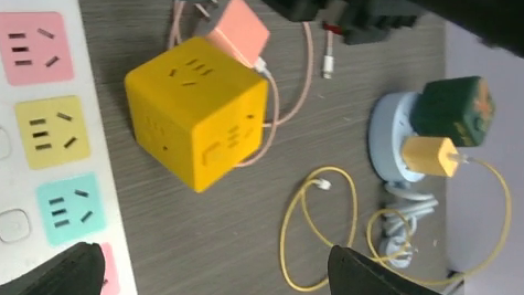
Input: When sorting by increasing size, is it an error if the yellow cube adaptor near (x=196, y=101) comes later than the socket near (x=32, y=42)?
Output: no
Input: When sorting by increasing size, is it an error if the socket comes later than the yellow cube adaptor?
Output: yes
Input: In a horizontally flipped copy of this image, which side of the socket would the yellow plug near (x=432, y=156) be on, right or left?
Output: left
Input: When the socket is spotted after the yellow plug during a straight side-to-side glance across the photo, toward which side, left or right, is the glance moving?
Output: left
Input: In a nearest-first ordering of the yellow plug and the yellow cube adaptor by distance from the camera, would placing the yellow cube adaptor second be wrong or correct?
Output: wrong
